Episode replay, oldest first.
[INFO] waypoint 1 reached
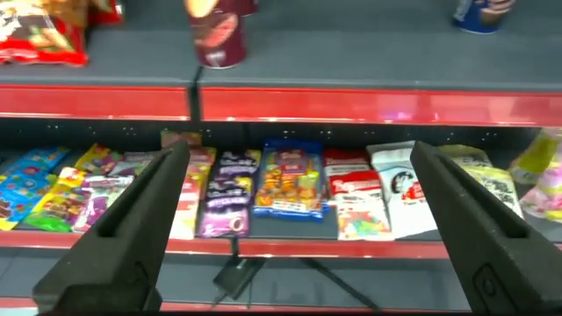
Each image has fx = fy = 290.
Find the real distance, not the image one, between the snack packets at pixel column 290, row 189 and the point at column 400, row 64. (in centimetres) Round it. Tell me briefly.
Around 41 cm.
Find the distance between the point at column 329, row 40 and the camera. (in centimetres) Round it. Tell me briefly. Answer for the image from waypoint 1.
Around 41 cm.
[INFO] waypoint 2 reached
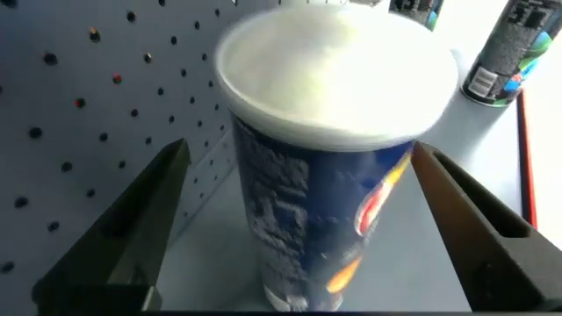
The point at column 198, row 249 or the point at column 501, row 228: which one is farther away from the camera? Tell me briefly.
I think the point at column 198, row 249.
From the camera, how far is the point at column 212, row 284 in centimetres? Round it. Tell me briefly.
Close to 24 cm.
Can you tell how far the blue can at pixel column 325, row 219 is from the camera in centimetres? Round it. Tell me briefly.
That's 10 cm.
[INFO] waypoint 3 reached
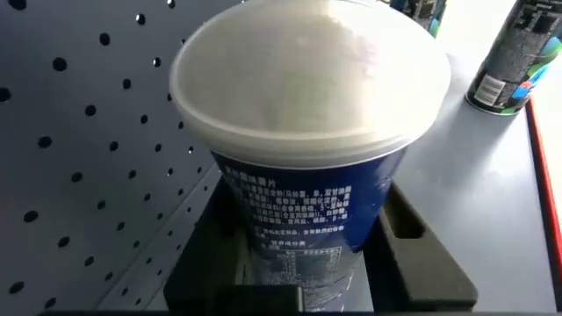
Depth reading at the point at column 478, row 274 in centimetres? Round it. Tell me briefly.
Roughly 23 cm from the viewpoint.
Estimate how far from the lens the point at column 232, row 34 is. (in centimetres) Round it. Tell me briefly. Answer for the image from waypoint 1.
The camera is 34 cm from the point at column 232, row 34.
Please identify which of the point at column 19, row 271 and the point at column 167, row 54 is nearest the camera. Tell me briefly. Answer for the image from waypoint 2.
That would be the point at column 19, row 271.
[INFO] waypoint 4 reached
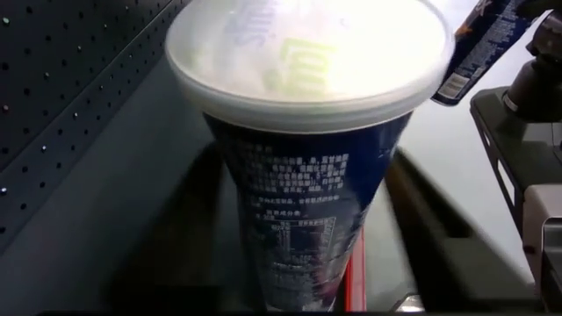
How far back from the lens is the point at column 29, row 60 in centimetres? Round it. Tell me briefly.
Approximately 26 cm.
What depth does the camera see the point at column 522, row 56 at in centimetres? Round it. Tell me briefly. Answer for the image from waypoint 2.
Close to 33 cm.
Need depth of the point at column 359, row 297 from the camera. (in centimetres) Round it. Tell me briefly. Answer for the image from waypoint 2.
23 cm from the camera.
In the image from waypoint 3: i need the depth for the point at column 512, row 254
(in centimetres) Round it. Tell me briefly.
Approximately 24 cm.
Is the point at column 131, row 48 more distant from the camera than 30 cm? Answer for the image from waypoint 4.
Yes.
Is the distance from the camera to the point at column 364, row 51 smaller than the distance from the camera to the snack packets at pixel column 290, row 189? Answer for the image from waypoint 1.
Yes.
